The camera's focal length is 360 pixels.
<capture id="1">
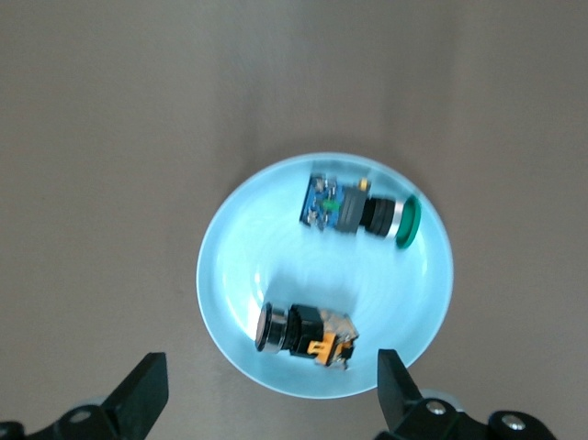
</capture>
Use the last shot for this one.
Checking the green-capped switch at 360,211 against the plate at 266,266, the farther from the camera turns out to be the plate.
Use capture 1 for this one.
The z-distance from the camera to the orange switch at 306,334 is 24.3 centimetres.
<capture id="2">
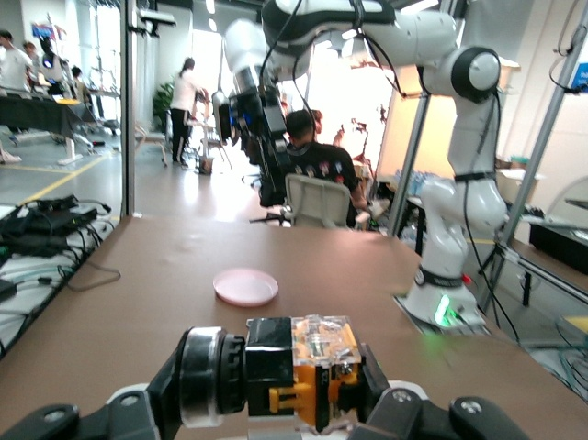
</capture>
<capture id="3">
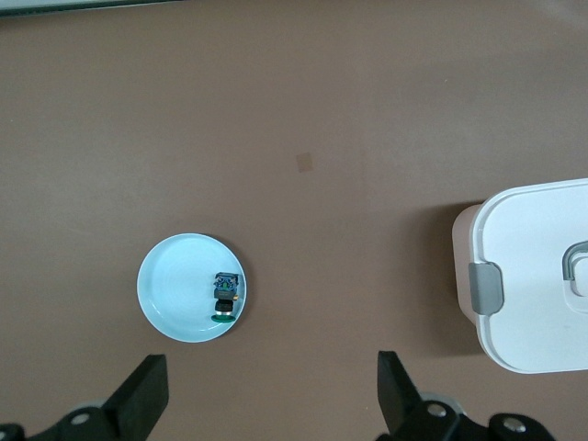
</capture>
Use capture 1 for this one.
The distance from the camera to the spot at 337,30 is 24.2 centimetres.
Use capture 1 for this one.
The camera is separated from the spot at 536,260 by 27.5 centimetres.
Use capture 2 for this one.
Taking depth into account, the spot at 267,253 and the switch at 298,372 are 119.6 centimetres apart.
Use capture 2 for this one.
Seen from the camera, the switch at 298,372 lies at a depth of 12.2 centimetres.
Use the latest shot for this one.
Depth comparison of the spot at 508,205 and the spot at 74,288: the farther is the spot at 74,288.
